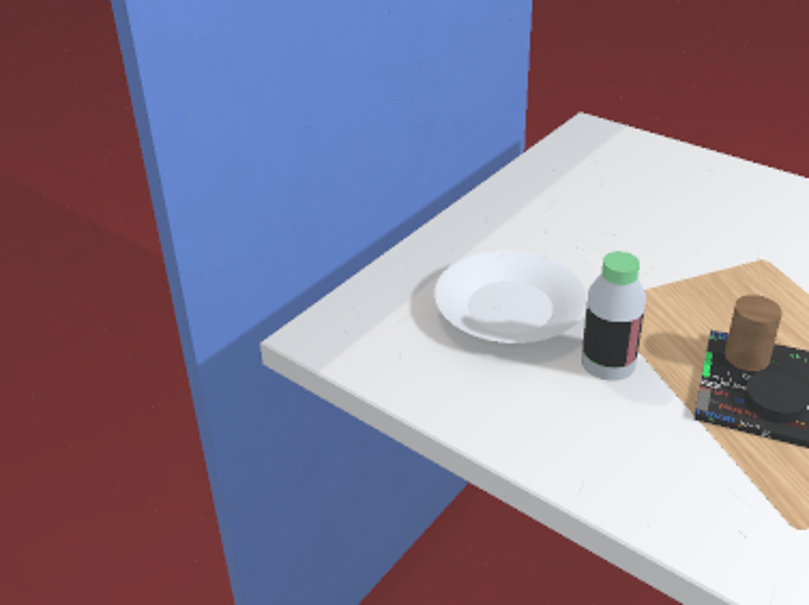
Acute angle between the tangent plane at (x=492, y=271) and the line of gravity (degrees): 63
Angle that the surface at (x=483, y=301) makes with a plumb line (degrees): 89
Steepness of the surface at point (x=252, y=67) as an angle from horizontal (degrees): 90
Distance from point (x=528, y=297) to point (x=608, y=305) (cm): 14.4
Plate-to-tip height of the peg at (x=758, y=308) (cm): 5.4
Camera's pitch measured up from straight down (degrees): 52
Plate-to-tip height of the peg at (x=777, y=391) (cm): 1.2
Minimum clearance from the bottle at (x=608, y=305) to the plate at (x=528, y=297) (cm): 1.5
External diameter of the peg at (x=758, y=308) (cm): 3.8
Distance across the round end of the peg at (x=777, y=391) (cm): 4.9
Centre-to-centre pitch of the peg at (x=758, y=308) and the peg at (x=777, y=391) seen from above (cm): 5.8
